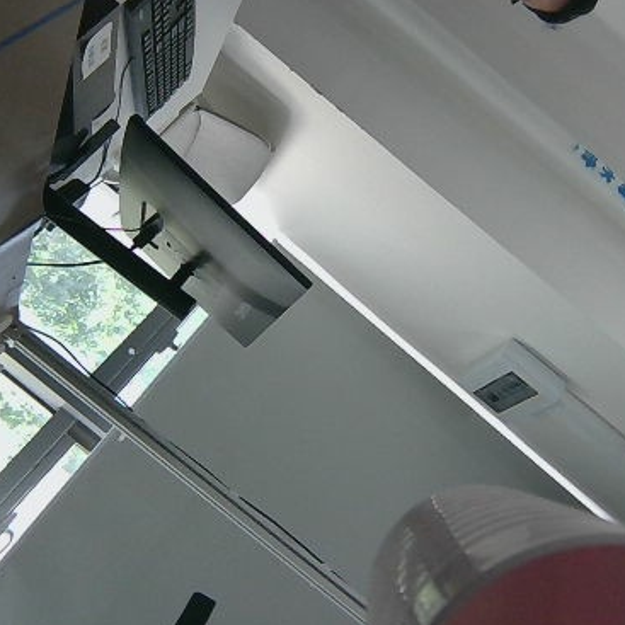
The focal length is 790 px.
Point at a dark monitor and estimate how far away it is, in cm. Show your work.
Position in the image: (210, 252)
Opposite edges: (120, 165), (277, 315)
Size in the image = √((277 − 120)² + (315 − 165)²) = 217 px
True size ≈ 31.2 cm
Depth = focal length × true size ÷ size in the image = 790 × 31.2 ÷ 217 = 113.6 cm
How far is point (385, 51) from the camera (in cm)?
248.6
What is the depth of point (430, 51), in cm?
244.8
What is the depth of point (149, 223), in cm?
123.3
